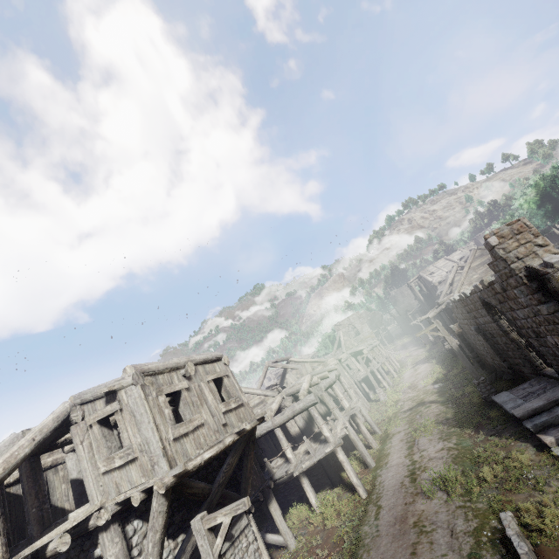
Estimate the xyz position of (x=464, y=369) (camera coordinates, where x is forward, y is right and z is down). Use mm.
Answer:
(23047, 15233, 7454)

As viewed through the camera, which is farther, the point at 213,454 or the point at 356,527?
the point at 356,527

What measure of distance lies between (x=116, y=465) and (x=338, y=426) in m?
11.1

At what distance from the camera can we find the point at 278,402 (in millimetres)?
16922

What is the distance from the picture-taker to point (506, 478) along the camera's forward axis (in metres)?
9.27

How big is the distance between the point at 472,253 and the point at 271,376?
142 ft

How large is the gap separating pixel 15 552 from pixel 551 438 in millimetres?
16879

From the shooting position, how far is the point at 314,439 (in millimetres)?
16203

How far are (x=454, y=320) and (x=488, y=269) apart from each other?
26.8 feet

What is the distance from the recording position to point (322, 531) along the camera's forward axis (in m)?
12.1

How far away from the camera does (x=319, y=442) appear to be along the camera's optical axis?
15.4 m

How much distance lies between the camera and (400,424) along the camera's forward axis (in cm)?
1825

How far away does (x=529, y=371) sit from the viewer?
547 inches

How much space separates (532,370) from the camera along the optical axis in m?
13.6

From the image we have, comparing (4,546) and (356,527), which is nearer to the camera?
(4,546)

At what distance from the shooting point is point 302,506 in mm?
14648

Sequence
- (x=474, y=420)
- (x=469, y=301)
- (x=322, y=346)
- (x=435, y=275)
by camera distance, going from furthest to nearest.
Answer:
1. (x=322, y=346)
2. (x=435, y=275)
3. (x=469, y=301)
4. (x=474, y=420)

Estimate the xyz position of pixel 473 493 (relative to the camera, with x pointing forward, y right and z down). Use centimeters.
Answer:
(927, 644, 711)

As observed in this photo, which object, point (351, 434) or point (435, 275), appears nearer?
point (351, 434)

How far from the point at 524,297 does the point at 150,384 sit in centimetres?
1225

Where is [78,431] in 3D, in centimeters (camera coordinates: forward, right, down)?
(786, -566, 429)

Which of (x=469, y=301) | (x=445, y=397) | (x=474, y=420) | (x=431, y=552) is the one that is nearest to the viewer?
(x=431, y=552)

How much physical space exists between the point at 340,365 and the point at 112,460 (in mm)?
25653
